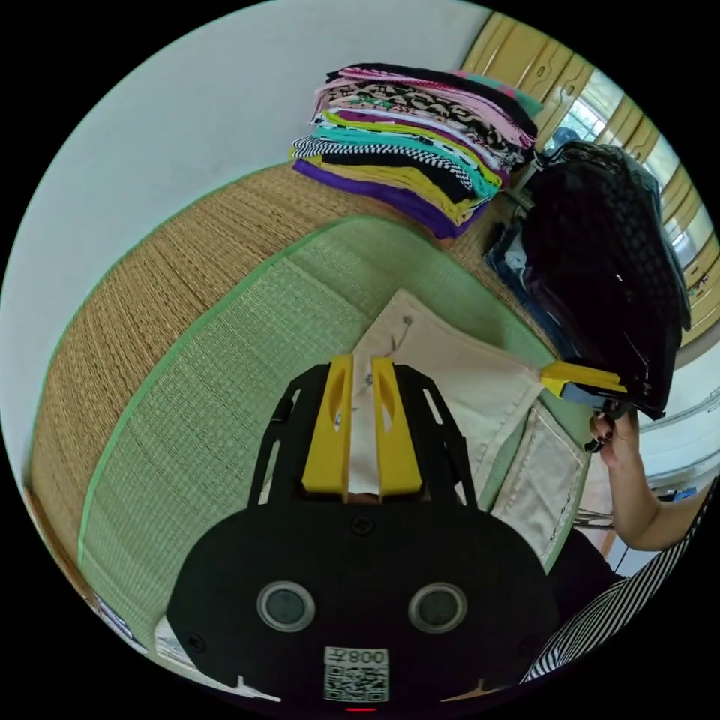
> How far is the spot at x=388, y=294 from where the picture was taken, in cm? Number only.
30.8
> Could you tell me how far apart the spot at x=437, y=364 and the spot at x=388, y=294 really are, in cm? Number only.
12.6
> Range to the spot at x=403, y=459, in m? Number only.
0.070
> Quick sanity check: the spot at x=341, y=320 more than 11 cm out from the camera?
Yes
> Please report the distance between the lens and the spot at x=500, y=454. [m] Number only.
0.252
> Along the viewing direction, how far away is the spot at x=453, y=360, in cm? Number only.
28.8
